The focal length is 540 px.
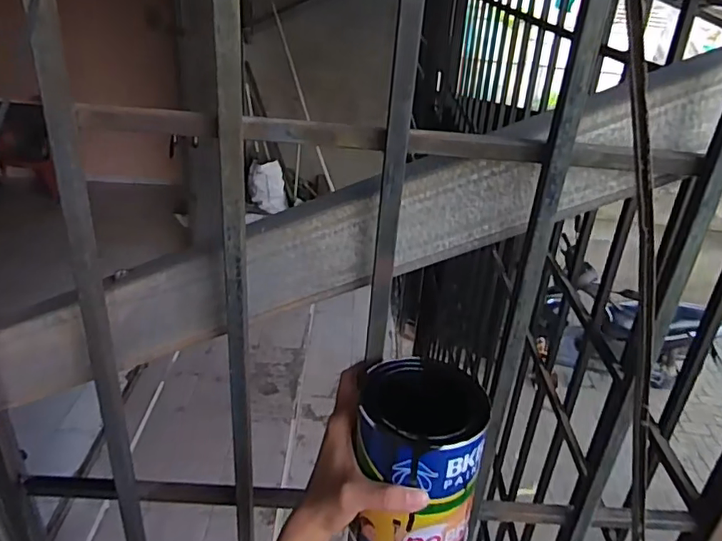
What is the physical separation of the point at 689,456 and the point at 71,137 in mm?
718

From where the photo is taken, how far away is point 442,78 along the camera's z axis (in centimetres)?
247.3

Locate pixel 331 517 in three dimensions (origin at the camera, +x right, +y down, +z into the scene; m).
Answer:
(-0.021, 0.178, 0.410)

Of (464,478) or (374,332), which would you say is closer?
(464,478)

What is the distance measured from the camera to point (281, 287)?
0.47 meters

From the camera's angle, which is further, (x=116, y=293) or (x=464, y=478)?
(x=116, y=293)

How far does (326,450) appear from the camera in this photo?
0.44 meters

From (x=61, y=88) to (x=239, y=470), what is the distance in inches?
14.45

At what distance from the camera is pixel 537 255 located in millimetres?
407

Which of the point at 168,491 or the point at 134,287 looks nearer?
the point at 134,287

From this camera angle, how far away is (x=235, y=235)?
0.40 m

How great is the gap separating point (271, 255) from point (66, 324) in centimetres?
20.5

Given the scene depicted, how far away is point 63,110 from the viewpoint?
1.172ft

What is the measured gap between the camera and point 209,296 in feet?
1.59

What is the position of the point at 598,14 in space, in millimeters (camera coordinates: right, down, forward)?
(148, -160, 319)

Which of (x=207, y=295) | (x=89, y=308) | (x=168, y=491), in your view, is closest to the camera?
(x=89, y=308)

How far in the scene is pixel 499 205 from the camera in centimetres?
43.2

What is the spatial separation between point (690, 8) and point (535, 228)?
454 millimetres

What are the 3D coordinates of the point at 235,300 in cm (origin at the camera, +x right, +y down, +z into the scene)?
(-9.9, 2.2, 43.1)

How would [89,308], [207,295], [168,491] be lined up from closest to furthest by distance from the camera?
[89,308] → [207,295] → [168,491]

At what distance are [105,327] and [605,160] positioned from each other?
413 mm

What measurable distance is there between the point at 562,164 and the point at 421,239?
12.9cm

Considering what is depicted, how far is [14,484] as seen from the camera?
0.55m
